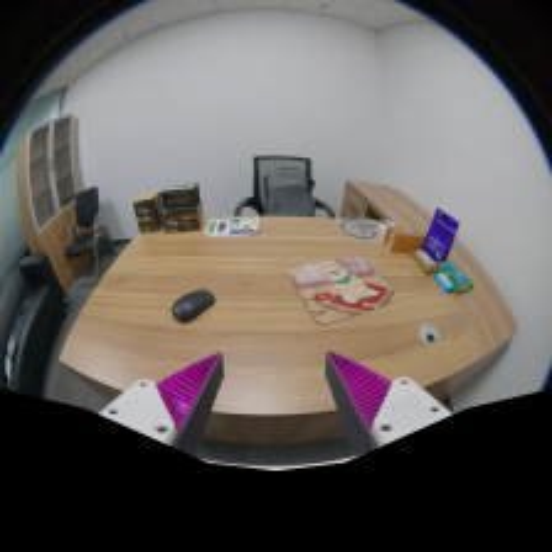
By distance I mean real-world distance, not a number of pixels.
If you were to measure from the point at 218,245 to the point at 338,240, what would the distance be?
0.421 m

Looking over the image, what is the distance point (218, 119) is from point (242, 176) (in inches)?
23.15

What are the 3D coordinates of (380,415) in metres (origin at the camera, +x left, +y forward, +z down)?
(-0.046, 0.072, 0.062)

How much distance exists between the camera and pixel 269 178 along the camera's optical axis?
4.366 ft

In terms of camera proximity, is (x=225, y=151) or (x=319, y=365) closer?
(x=319, y=365)

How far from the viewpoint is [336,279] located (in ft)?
1.879

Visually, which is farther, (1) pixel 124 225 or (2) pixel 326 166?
(1) pixel 124 225

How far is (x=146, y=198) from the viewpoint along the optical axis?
2.212 feet

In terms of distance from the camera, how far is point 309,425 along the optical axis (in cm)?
37.6

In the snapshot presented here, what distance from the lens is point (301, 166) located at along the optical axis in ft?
4.612

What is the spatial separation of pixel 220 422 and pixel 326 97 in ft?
6.993

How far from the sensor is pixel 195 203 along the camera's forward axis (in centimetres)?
70.8

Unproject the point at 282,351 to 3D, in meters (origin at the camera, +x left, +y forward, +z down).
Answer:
(-0.011, 0.404, 0.149)

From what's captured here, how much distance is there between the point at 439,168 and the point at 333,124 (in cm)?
99.0

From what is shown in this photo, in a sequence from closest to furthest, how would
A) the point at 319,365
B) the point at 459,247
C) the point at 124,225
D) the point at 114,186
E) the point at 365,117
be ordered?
1. the point at 319,365
2. the point at 459,247
3. the point at 365,117
4. the point at 114,186
5. the point at 124,225

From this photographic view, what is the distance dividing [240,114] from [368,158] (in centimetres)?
121.5

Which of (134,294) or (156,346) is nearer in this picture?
(156,346)

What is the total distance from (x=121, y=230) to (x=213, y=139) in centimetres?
143.3

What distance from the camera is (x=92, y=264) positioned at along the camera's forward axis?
170.6 cm

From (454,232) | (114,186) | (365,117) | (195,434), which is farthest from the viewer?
(114,186)

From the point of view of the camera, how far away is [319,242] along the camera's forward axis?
0.722 metres

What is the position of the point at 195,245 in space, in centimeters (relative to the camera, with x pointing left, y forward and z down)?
(27.1, 69.0, -10.1)

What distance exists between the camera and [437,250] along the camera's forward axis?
0.658 metres
